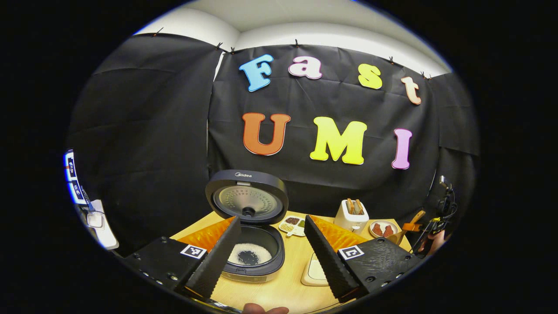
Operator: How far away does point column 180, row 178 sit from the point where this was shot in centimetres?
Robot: about 75.3 centimetres
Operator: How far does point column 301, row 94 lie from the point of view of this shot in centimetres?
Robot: about 76.4 centimetres
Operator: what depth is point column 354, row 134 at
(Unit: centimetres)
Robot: about 73.3 centimetres
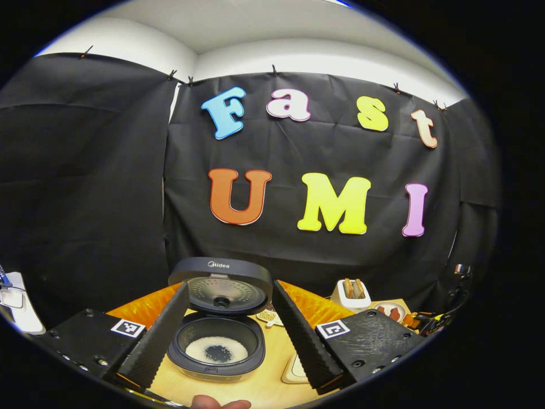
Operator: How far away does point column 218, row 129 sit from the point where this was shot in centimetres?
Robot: about 83.7 centimetres
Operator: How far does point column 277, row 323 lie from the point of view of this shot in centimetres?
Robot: about 52.4 centimetres
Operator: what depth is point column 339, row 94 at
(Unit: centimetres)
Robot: about 74.9 centimetres
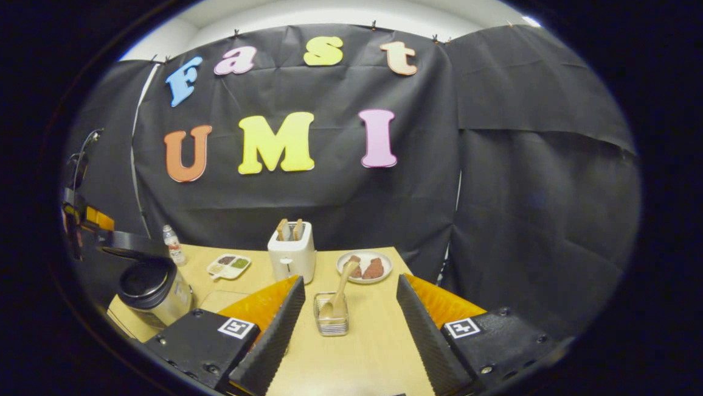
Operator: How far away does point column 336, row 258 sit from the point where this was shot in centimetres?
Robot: about 75.8 centimetres
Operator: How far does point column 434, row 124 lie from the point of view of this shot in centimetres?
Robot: about 89.8 centimetres
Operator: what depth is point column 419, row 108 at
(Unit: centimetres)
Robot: about 87.4 centimetres
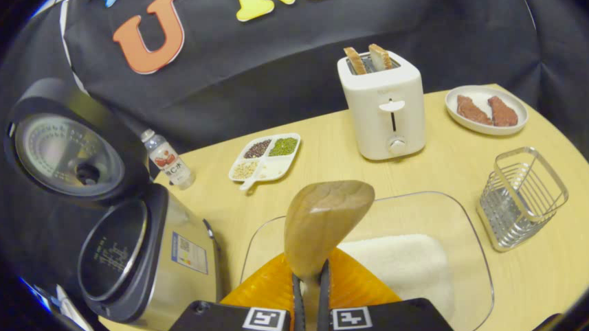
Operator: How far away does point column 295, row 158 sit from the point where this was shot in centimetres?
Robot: about 48.9 centimetres
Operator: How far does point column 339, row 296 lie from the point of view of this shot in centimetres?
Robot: about 8.4 centimetres
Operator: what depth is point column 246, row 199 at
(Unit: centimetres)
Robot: about 44.1 centimetres
